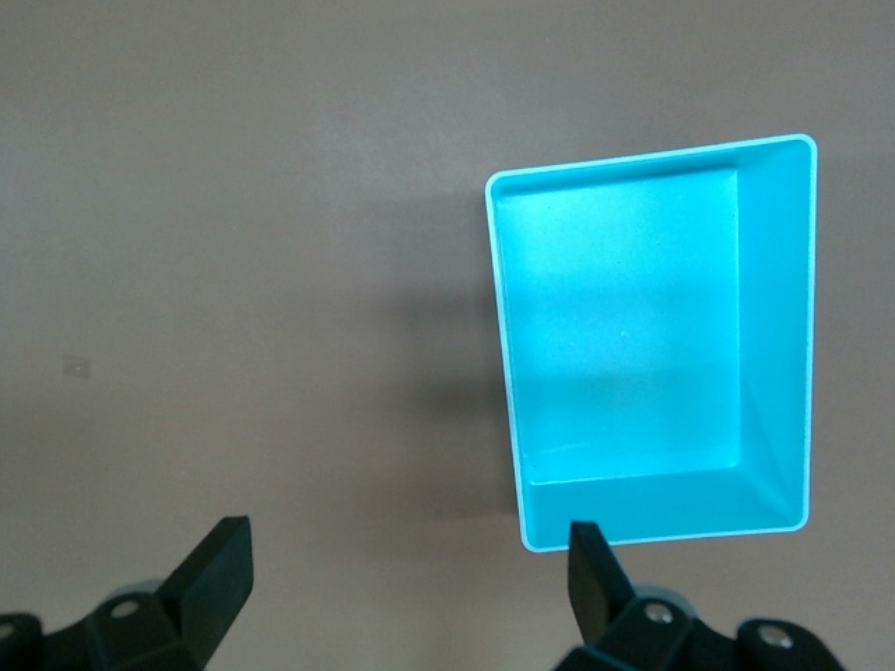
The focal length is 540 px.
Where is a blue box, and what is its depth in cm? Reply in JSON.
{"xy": [653, 273], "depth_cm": 50.6}
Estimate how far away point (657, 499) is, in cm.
50.8
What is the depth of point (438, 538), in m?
0.577
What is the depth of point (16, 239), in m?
0.531
